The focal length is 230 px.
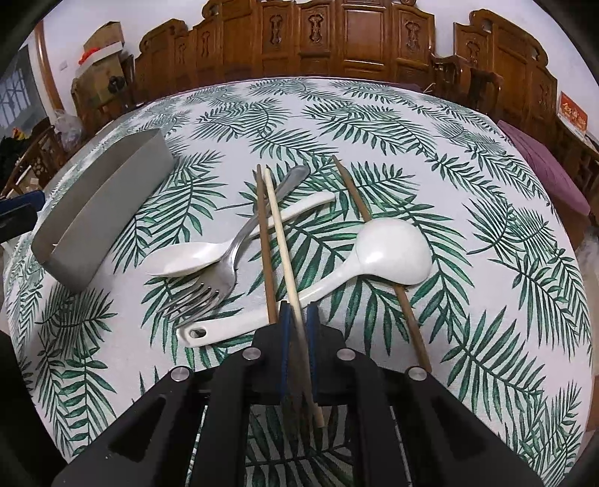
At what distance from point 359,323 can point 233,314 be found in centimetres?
7.6

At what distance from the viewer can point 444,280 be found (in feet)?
0.443

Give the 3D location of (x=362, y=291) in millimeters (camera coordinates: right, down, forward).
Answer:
(39, 24, 137)

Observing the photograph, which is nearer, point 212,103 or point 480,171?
point 480,171

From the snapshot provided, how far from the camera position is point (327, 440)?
3.48 inches

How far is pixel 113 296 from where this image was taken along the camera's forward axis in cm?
14.6

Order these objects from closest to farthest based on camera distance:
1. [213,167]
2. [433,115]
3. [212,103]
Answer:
1. [213,167]
2. [433,115]
3. [212,103]

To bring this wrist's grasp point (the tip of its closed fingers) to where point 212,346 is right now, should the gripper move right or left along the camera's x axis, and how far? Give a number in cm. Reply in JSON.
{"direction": "left", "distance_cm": 5.2}

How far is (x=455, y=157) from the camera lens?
224 mm

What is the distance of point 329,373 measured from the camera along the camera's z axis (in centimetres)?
7.4

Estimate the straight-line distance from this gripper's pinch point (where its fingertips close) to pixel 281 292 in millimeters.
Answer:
21

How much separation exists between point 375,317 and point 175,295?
5.24 inches

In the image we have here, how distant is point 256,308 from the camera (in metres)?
0.136

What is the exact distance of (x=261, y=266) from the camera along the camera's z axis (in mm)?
154

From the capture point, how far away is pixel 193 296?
0.143m

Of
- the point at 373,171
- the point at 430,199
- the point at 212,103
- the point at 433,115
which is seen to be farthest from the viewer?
the point at 212,103

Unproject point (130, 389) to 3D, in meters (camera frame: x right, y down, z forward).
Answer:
(-0.112, 0.091, 0.103)

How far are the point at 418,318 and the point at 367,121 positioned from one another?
281 mm

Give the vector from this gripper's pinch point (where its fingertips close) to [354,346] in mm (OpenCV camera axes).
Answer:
(30, 15, -12)

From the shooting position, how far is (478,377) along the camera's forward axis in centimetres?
9.3

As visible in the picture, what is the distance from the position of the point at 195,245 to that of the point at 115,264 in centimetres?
9.5

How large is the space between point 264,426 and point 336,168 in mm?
216

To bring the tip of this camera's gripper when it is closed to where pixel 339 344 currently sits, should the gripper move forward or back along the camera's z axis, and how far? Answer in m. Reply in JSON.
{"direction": "back", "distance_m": 0.039}

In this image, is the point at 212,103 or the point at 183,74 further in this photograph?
the point at 183,74

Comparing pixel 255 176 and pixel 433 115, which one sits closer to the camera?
pixel 255 176

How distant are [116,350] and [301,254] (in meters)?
0.158

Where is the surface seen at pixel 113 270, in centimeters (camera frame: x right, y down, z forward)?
(-16.9, 1.6, 16.1)
